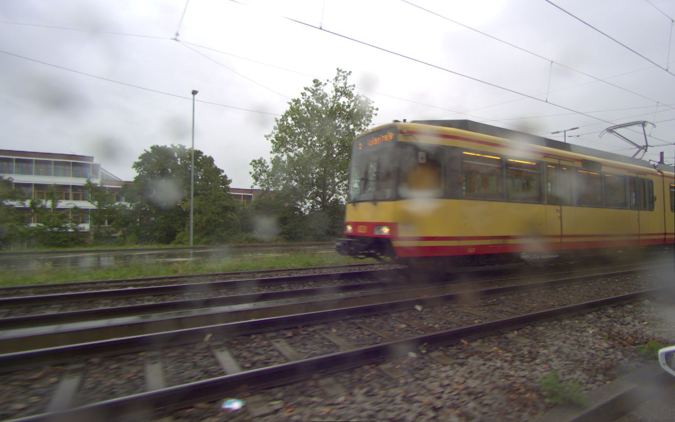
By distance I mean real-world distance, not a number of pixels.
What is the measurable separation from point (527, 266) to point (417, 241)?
4.11 m

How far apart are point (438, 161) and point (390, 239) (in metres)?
2.06

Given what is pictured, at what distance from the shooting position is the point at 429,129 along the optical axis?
7.95 metres

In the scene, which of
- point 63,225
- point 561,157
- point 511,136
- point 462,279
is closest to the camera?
point 462,279

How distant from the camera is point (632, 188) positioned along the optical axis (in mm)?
12577

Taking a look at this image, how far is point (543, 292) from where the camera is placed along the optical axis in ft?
23.0

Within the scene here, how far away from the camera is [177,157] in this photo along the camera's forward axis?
34925 millimetres

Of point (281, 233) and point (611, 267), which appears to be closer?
point (611, 267)

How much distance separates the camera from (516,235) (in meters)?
9.13

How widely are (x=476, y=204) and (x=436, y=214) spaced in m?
1.17

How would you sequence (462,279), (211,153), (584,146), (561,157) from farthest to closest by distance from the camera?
(211,153) → (584,146) → (561,157) → (462,279)

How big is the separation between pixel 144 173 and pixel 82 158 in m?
42.4

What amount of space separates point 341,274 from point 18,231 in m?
27.7

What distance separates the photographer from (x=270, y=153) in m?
27.4

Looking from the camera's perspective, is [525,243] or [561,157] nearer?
[525,243]

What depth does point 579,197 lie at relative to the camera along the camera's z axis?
35.7ft

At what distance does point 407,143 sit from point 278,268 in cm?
453

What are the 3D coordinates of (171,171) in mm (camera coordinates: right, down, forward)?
(-16019, -3880, 32963)

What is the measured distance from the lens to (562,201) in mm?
10194

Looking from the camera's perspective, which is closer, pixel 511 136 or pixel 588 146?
pixel 511 136

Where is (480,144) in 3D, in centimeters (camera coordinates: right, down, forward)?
(342, -163, 843)

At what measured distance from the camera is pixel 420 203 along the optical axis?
784 cm

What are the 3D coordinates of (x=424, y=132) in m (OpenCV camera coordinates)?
(1.93, -1.79, 7.91)
